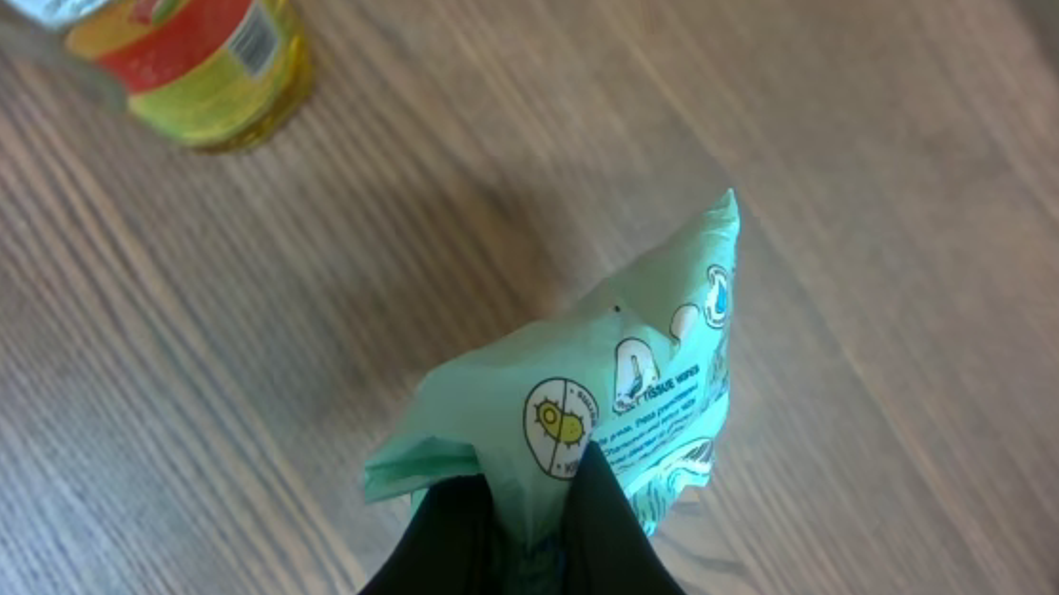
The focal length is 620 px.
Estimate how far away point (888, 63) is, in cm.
27.9
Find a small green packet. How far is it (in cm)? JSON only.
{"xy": [527, 424], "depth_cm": 8.3}
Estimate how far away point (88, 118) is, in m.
0.223
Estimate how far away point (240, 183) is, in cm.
23.1
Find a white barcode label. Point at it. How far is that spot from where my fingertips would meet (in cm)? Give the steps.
Where the fingertips would meet: pixel (512, 474), depth: about 9.5 cm
White barcode label: pixel (253, 38), depth: about 17.3 cm
Forward = object depth - fingertip depth = 17.3 - 9.5 = 7.8 cm
Right of the fingertips: about -7.4 cm
Down from the fingertips: about -9.5 cm
Distance = sqrt(forward^2 + right^2 + down^2) = sqrt(7.8^2 + (-7.4)^2 + (-9.5)^2) = 14.3 cm
